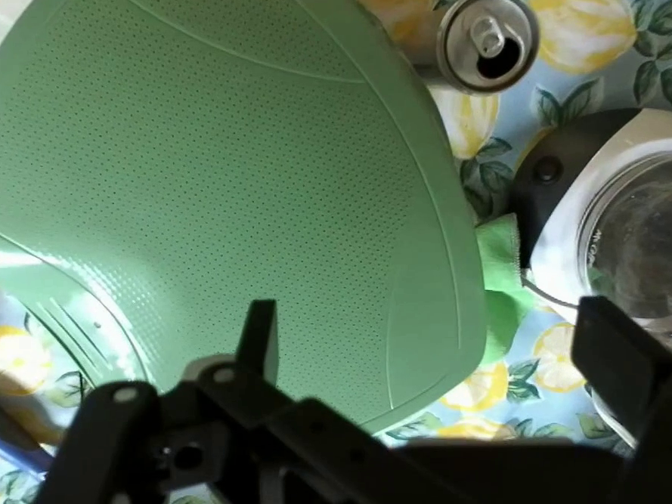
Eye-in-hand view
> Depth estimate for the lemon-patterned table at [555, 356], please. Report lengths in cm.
52.9 centimetres.
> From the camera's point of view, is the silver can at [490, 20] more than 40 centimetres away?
No.
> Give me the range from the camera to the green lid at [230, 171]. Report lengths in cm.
23.5 centimetres.
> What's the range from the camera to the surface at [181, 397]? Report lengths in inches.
4.5 inches.
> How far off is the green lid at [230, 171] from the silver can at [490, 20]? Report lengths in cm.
18.2 centimetres.
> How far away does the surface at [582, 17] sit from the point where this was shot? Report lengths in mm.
437 millimetres.
